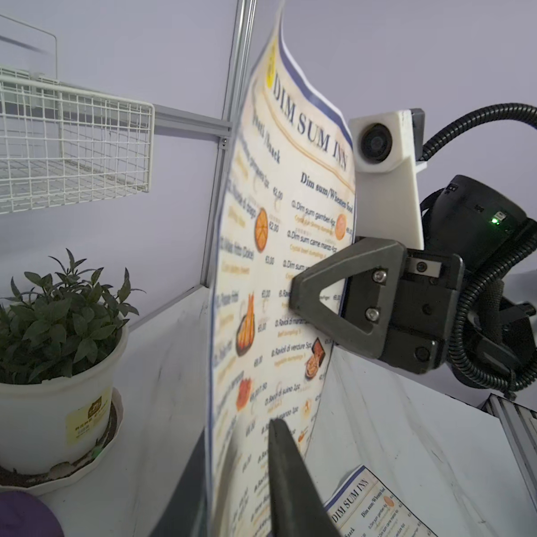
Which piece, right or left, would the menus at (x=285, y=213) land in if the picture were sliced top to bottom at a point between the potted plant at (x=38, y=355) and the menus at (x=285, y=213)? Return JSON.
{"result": "right"}
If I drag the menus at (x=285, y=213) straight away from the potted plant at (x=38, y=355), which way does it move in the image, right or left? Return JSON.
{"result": "right"}
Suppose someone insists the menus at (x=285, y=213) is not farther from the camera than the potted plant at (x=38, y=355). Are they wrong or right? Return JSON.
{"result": "right"}
